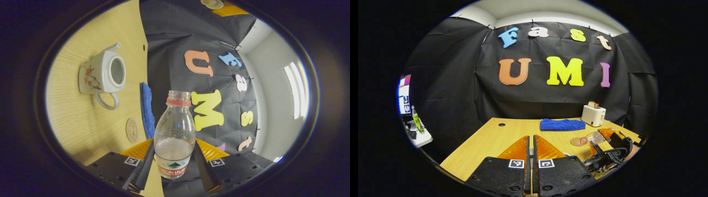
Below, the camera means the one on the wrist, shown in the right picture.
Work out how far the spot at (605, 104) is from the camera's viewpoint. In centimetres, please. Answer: I'd say 66.0 cm.
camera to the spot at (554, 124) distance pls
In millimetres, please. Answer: I'd say 586 mm.
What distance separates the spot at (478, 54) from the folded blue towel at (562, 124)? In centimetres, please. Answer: The distance is about 109.6 cm.
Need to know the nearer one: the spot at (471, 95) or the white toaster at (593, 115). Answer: Should be the white toaster at (593, 115).
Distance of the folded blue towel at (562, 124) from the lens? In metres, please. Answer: The depth is 0.556 m.
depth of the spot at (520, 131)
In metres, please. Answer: Depth: 0.516 m.
